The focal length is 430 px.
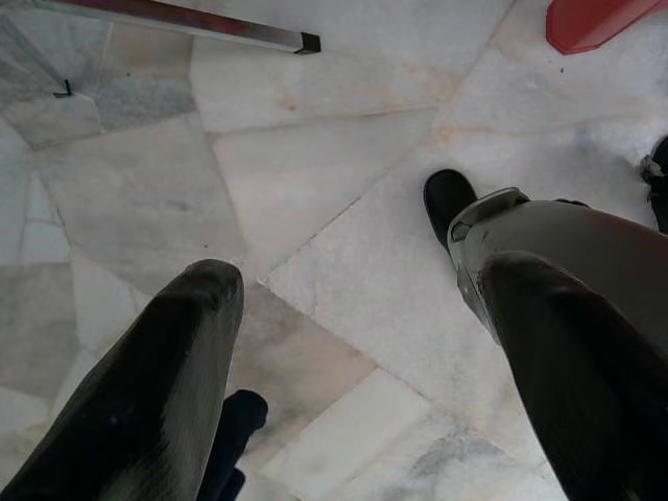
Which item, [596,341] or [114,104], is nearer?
[596,341]

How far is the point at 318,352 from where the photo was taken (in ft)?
2.249

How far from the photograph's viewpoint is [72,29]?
0.628m

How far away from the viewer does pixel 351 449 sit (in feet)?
2.343

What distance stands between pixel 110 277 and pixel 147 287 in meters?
0.069

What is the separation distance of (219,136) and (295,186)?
0.446 feet

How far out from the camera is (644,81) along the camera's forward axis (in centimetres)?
54.7

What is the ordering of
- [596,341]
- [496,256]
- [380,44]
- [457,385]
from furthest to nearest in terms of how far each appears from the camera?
[457,385] → [380,44] → [496,256] → [596,341]

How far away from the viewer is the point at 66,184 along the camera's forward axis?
2.262 ft

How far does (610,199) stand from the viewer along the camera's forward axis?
581 mm

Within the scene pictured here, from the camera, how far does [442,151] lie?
23.46 inches

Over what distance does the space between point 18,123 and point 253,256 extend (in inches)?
17.27

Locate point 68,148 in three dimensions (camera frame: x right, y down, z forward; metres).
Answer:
(-0.432, -0.162, 0.674)

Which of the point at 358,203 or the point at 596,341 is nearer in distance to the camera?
the point at 596,341

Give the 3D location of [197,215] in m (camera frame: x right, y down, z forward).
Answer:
(-0.220, -0.054, 0.664)

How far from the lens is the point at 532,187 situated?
590 millimetres

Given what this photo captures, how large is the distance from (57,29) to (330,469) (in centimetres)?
82.3

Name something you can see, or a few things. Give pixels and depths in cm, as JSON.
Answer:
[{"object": "marble floor", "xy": [312, 157], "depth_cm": 62.2}]
